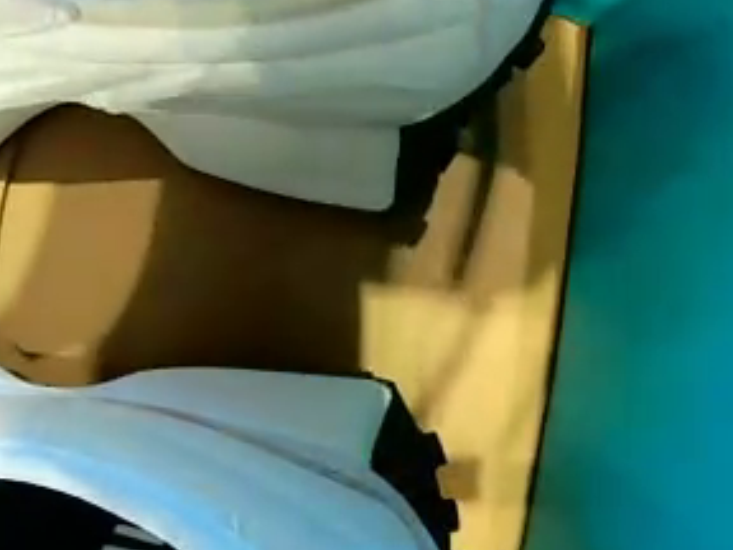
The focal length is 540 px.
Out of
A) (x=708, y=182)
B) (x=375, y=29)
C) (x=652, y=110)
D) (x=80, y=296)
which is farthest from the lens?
(x=80, y=296)

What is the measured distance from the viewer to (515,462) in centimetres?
18.0

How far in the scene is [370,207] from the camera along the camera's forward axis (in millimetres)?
173

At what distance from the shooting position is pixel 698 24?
125mm

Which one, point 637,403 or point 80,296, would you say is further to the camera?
point 80,296

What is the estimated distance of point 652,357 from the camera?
0.128 metres

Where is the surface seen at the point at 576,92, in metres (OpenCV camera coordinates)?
(0.080, -0.075, 0.194)

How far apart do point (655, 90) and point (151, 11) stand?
143 millimetres

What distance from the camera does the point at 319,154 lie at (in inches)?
6.08

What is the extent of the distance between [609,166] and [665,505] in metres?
0.113

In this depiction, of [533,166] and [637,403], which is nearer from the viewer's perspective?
[637,403]

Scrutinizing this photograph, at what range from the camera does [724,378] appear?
0.327 feet

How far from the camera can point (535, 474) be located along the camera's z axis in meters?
0.180

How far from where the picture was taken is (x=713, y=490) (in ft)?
0.308

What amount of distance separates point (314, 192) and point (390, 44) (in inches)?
2.96

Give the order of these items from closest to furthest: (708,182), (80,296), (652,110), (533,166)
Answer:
(708,182) → (652,110) → (80,296) → (533,166)

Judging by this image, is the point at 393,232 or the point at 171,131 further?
the point at 393,232

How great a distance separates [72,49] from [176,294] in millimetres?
98

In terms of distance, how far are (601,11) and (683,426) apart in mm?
163

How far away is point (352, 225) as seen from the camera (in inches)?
7.11

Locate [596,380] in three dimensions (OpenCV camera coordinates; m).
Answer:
(0.071, 0.032, 0.154)

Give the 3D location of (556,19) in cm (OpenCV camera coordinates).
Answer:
(7.3, -10.9, 19.6)

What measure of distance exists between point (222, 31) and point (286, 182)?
3.08 inches
